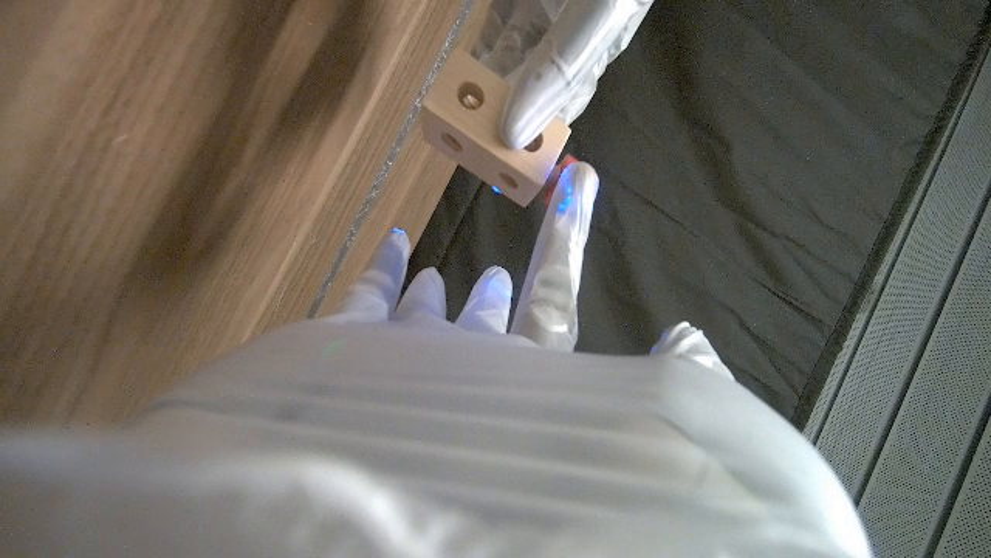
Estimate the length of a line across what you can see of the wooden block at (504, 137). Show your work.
Physical size ≈ 5.3 cm
Edges: (431, 86), (550, 170)
Size in pixels = √((550 - 431)² + (170 - 86)²) = 146 px
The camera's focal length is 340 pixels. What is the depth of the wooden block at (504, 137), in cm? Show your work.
Distance = focal length × physical size / size in pixels = 340 × 5.3 / 146 = 12.3 cm
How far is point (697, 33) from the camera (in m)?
0.661
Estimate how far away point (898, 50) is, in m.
0.676
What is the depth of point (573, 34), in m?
0.130
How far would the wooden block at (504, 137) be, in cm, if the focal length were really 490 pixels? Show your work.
Distance = focal length × physical size / size in pixels = 490 × 5.3 / 146 = 17.8 cm
